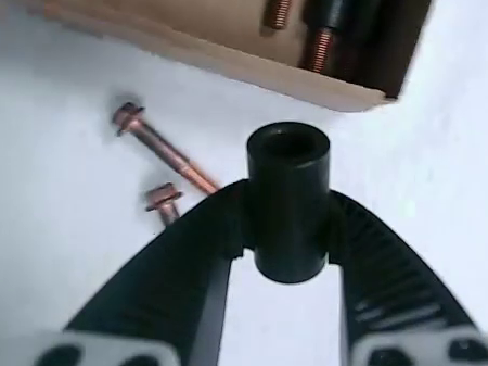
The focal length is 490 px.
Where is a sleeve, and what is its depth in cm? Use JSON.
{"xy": [290, 186], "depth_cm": 11.6}
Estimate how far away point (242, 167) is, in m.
0.267
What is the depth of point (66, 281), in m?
0.253
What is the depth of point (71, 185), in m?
0.255
